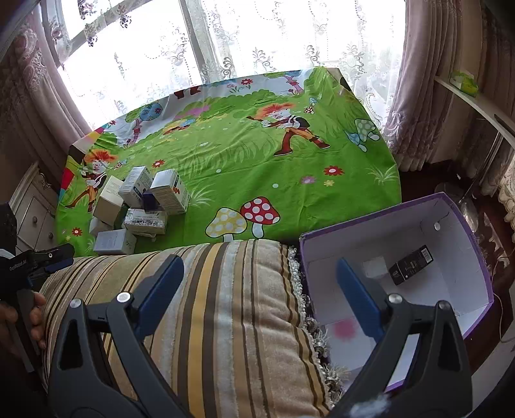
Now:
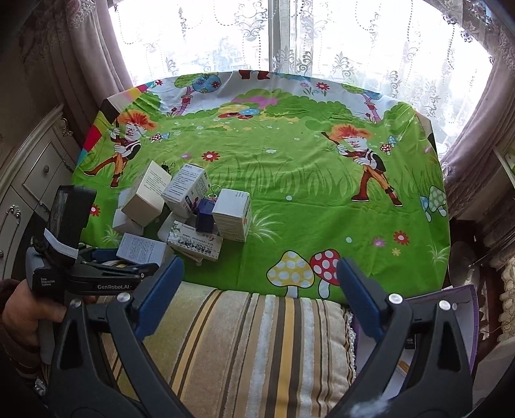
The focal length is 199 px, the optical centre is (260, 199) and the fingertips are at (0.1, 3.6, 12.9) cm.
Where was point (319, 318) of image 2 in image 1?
[245, 248]
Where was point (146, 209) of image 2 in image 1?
[109, 207]
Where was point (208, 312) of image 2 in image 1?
[143, 266]
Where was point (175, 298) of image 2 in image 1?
[116, 261]
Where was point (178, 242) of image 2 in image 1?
[132, 222]
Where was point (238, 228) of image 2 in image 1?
[172, 196]
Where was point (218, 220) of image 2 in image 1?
[156, 195]
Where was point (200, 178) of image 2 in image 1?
[143, 173]
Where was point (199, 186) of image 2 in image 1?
[144, 179]
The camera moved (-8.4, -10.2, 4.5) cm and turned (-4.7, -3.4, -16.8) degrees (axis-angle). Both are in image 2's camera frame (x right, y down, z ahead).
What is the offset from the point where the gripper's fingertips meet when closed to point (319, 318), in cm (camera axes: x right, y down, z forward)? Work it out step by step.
Match in image 1: (245, 248)
Lens distortion: too large to triangulate
Depth ≈ 18.8 cm
Right of the camera ≈ 6.6 cm
Down from the camera ≈ 13.4 cm
Offset = (right, down, depth) − fingertips = (6.6, 13.4, 18.8) − (0.1, 3.6, 12.9) = (6.5, 9.8, 5.9) cm
Between the fingers? no
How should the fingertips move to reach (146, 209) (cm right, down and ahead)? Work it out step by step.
Match in image 1: (109, 207)
Lens distortion: too large to triangulate
Depth ≈ 25.7 cm
Right of the camera ≈ -16.8 cm
Down from the camera ≈ 1.4 cm
Offset = (right, down, depth) − fingertips = (-16.8, 1.4, 25.7) − (0.1, 3.6, 12.9) = (-16.9, -2.2, 12.8) cm
Between the fingers? no
